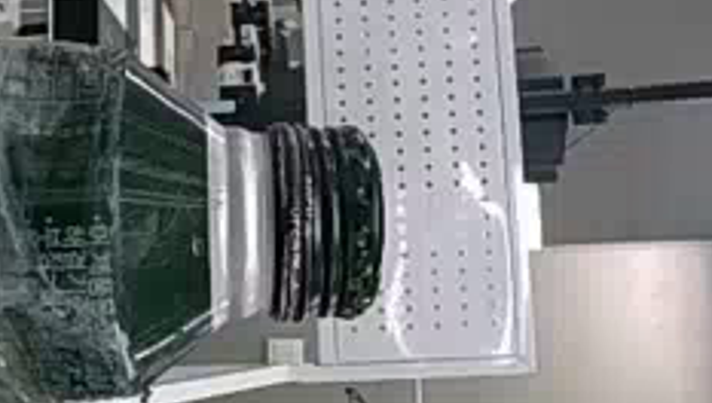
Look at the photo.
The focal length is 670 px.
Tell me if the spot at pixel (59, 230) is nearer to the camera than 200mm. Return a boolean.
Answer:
true
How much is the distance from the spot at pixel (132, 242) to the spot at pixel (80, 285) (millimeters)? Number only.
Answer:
9
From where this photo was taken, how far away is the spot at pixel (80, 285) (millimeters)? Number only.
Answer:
87
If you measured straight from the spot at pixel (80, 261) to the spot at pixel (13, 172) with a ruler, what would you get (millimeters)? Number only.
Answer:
15
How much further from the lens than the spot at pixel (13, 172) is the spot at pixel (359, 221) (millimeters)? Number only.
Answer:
30
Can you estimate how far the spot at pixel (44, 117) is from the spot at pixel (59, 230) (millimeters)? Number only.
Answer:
16
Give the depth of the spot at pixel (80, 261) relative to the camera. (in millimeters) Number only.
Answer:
87
